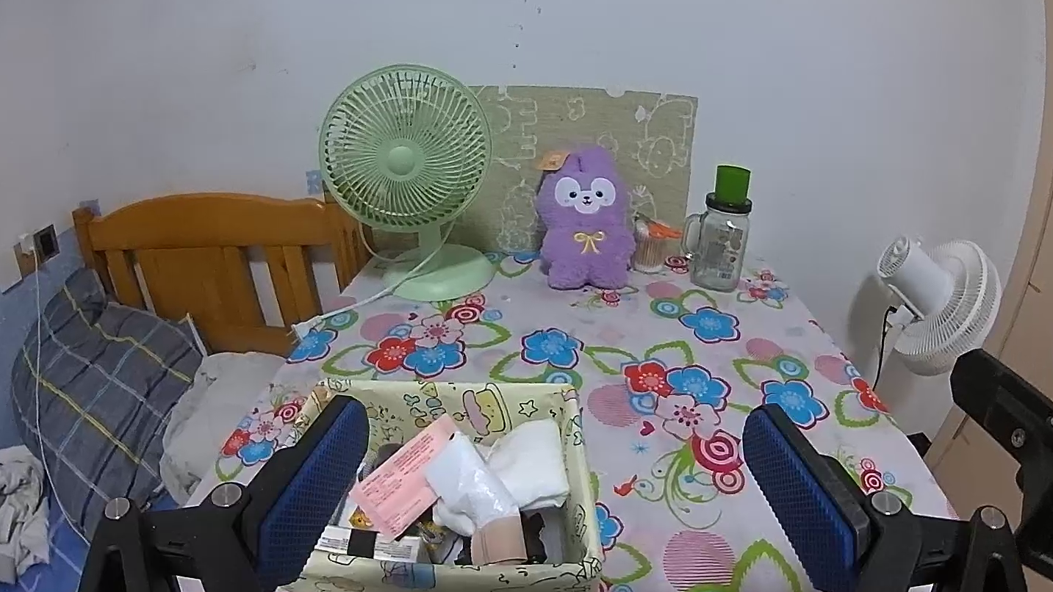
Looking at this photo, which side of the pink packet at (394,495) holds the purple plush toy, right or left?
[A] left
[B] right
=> [B]
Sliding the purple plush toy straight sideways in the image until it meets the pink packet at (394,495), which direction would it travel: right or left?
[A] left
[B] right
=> [A]
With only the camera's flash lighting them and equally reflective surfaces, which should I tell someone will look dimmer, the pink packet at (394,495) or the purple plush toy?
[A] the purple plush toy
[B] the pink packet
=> [A]
